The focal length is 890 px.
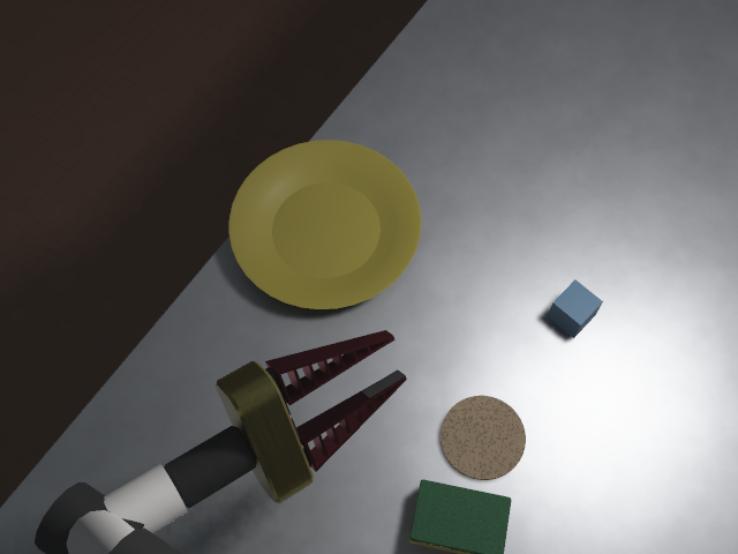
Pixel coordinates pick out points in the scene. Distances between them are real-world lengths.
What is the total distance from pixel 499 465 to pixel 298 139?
1122 millimetres

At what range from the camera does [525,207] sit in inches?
41.88

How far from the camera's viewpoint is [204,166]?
1.87m

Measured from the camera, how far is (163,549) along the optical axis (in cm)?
49.4

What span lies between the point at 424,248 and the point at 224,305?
241 mm

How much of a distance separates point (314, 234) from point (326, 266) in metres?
0.04

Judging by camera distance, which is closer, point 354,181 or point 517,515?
point 517,515

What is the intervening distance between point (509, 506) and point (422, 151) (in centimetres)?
44.4

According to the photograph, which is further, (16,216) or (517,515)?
(16,216)

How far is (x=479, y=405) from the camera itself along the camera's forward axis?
957mm

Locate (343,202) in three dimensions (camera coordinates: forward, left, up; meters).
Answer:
(1.066, 0.031, 0.089)

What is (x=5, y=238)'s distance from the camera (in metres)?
1.81

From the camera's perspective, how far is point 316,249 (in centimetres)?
104.0

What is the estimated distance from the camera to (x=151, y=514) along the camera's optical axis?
694mm

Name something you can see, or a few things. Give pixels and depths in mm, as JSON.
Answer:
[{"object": "plate", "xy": [324, 224], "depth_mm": 1054}, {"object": "sponge", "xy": [460, 519], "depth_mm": 882}, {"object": "block", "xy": [574, 308], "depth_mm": 965}, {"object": "coaster", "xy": [482, 438], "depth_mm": 942}]

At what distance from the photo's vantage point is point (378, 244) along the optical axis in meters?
1.04

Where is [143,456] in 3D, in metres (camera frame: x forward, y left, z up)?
(0.944, 0.239, -0.190)

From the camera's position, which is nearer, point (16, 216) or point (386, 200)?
point (386, 200)
